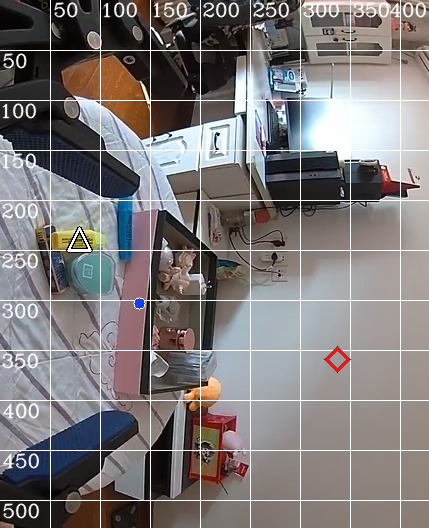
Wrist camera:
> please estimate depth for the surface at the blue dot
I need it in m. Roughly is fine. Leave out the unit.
0.43
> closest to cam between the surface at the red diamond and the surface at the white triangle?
surface at the white triangle
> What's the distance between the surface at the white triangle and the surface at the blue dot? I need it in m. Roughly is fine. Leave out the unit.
0.14
